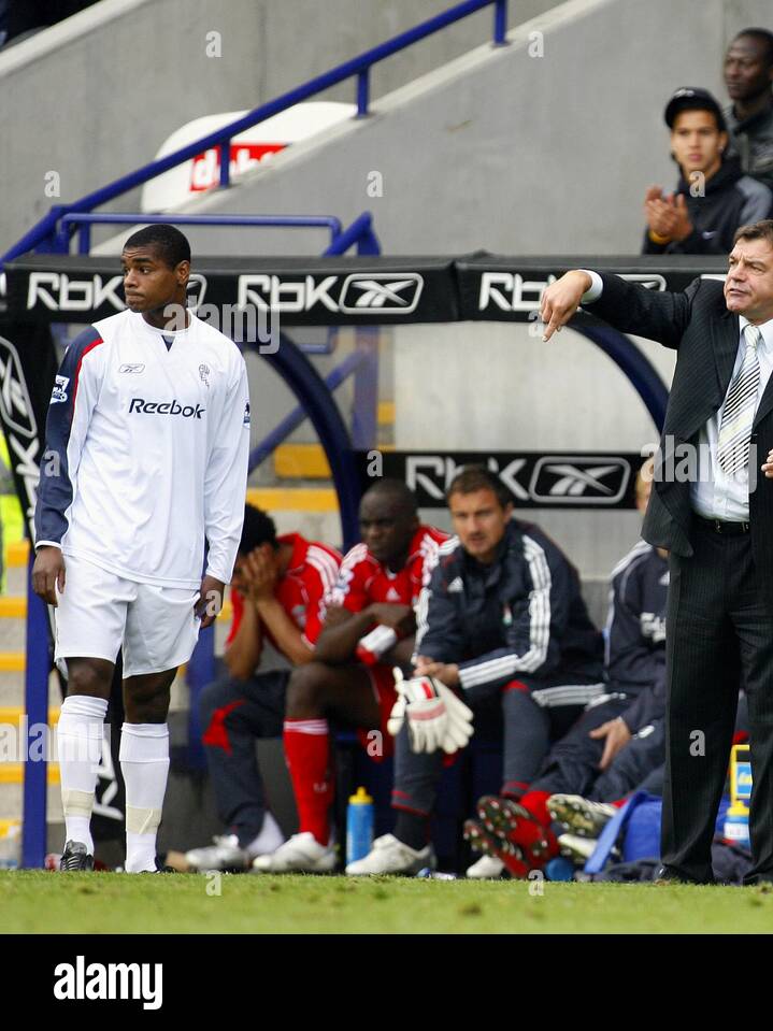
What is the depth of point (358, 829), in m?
18.250
